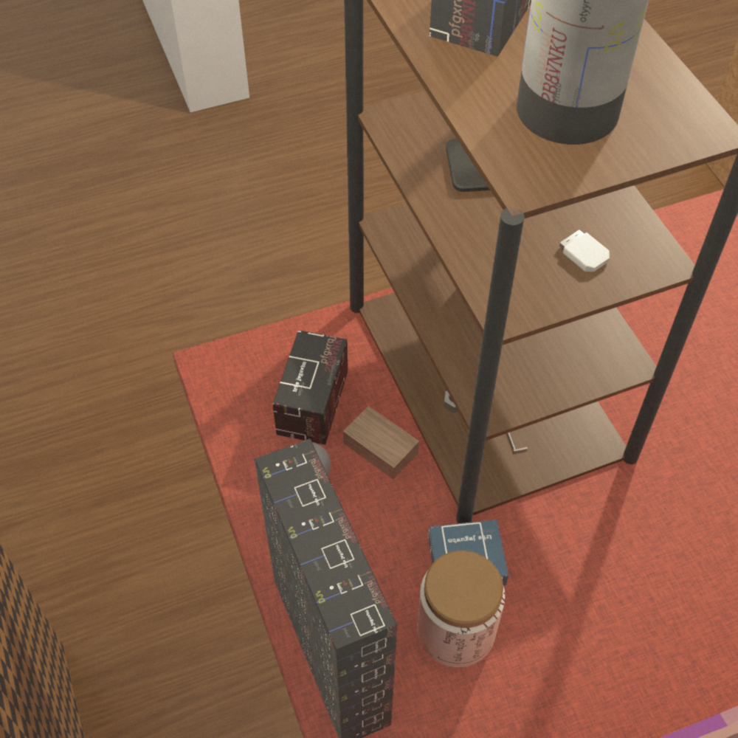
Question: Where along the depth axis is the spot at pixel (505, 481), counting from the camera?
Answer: about 128.7 cm

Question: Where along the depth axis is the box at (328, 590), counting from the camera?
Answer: about 92.1 cm

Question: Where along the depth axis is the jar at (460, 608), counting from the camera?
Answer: about 107.4 cm

